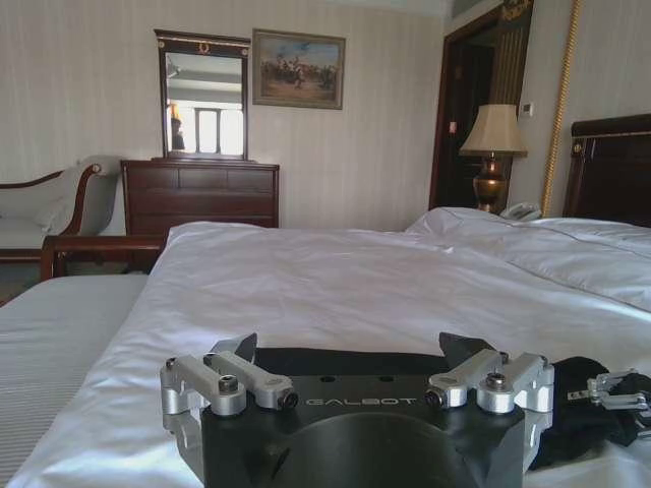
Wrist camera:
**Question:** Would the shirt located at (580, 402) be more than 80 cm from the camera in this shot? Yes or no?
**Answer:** no

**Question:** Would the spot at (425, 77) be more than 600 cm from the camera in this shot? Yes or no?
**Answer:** no

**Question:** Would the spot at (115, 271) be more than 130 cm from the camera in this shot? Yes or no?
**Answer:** yes

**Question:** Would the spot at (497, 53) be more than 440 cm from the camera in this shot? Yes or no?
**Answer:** no

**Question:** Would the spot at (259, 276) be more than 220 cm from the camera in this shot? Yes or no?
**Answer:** no

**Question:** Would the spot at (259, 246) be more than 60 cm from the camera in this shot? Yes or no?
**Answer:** yes

